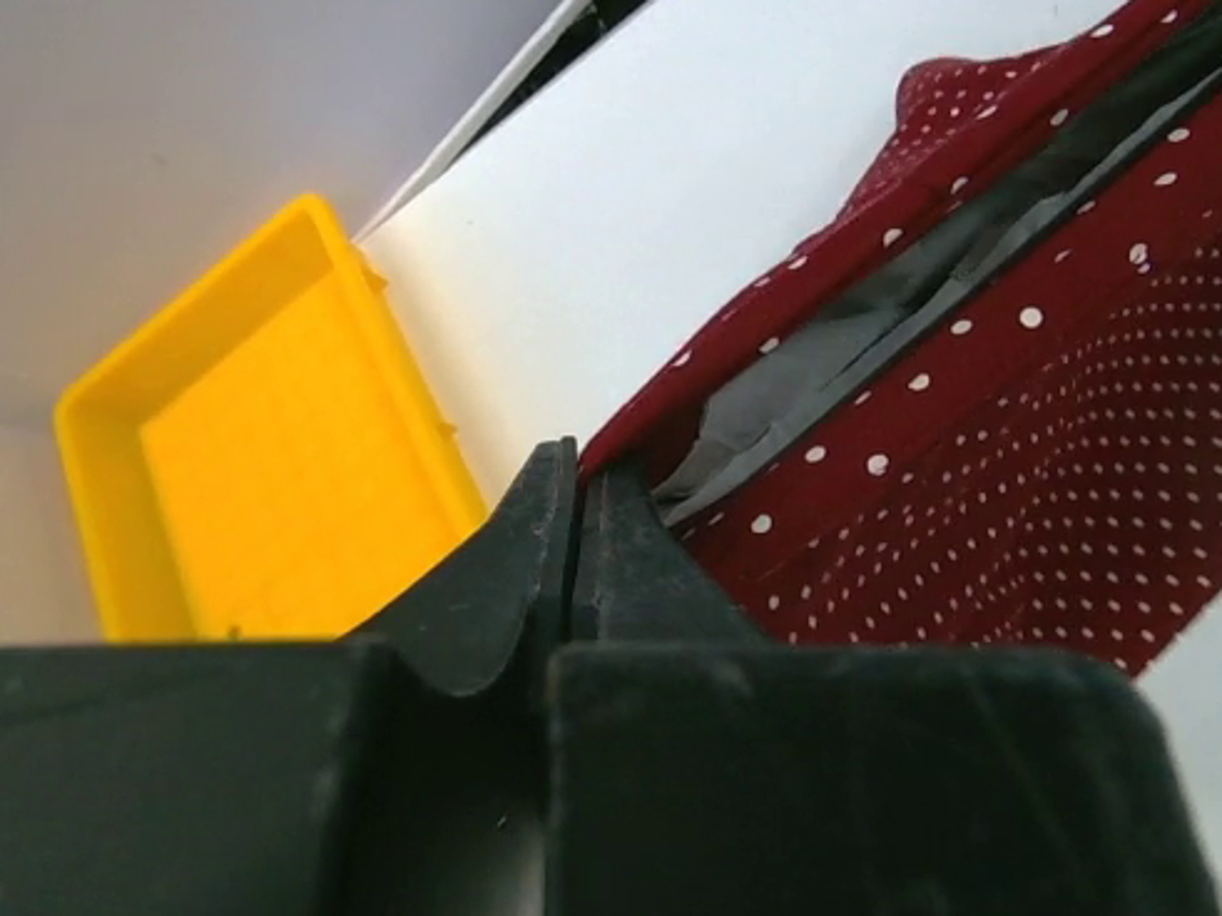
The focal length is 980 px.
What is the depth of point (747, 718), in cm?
3.2
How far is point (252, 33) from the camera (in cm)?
57.8
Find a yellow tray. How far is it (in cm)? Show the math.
Location: (247, 469)
Opposite edges: (87, 575), (410, 354)
Apparent size = √((410 − 87)² + (575 − 354)²) = 391 px
Physical size ≈ 25.2 cm
Depth = focal length × physical size / apparent size = 980 × 25.2 / 391 = 63.2 cm
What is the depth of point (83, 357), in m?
0.678
